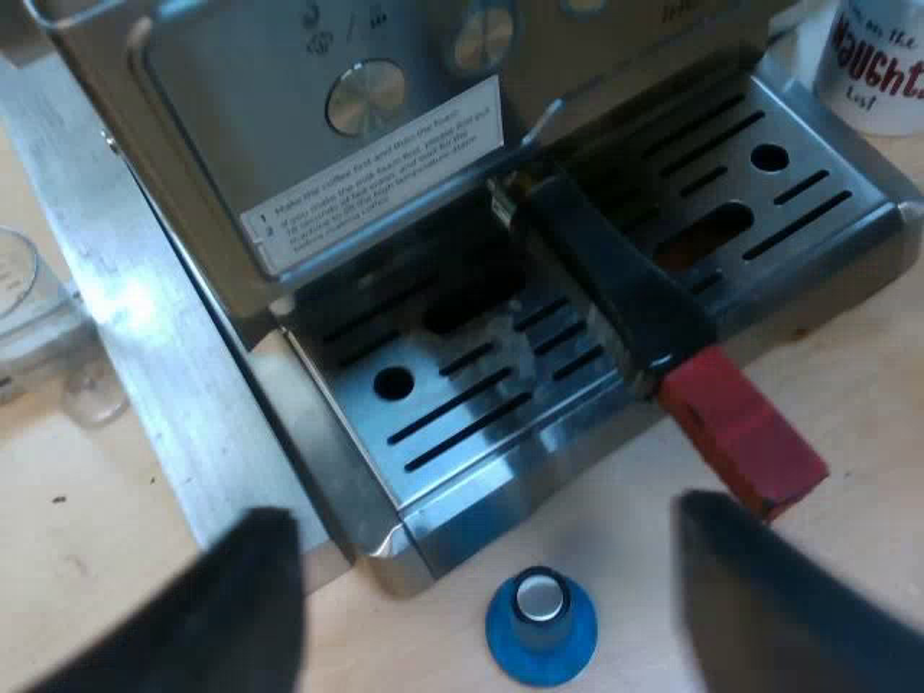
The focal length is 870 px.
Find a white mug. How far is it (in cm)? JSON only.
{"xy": [874, 65], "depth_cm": 47.5}
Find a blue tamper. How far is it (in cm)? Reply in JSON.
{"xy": [539, 628], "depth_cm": 34.1}
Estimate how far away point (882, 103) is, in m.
0.49
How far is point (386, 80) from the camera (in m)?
0.19
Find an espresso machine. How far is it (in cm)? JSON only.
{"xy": [361, 173], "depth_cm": 20.6}
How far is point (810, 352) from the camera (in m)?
0.46
